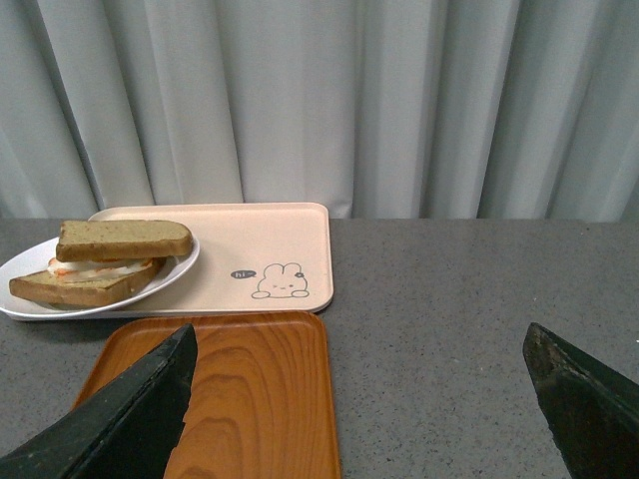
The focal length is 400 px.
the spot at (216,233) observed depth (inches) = 23.5
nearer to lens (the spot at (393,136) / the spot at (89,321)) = spot at (89,321)
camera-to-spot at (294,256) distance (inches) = 21.4
